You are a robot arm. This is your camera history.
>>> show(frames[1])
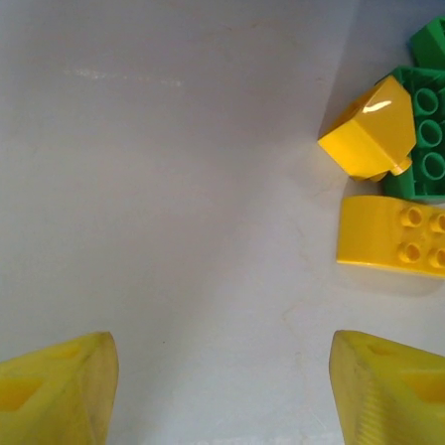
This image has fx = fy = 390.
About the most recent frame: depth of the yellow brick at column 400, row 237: 0.172 m
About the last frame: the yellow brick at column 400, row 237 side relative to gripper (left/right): right
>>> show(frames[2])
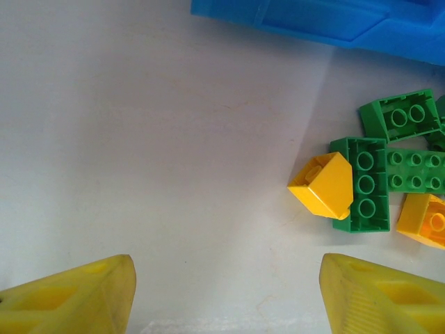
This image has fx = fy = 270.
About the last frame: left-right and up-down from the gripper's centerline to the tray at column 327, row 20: 0.063 m right and 0.080 m up
